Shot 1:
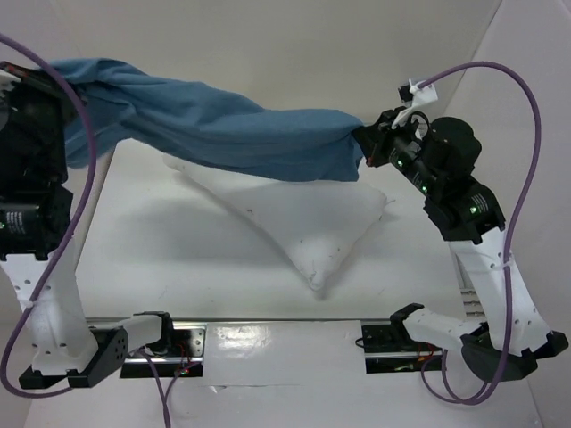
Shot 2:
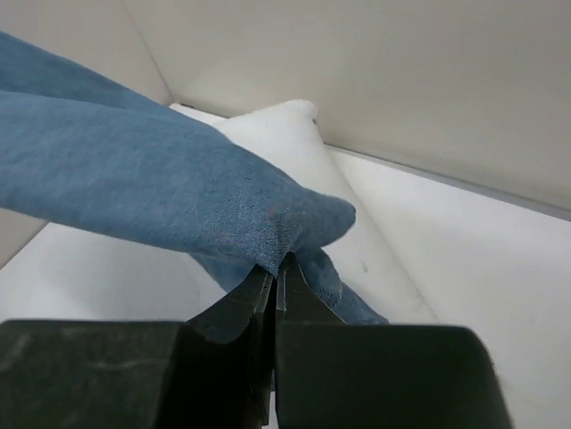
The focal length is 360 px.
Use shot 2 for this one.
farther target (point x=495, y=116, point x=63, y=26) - point x=63, y=26
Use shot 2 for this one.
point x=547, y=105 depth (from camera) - 19.6 inches
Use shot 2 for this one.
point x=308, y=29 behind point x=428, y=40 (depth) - 3.6 inches
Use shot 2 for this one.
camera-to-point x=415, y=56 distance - 21.4 inches
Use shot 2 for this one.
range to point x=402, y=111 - 25.2 inches
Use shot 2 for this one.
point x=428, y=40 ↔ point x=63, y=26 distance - 27.4 inches
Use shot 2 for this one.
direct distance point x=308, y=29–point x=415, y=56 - 7.4 inches
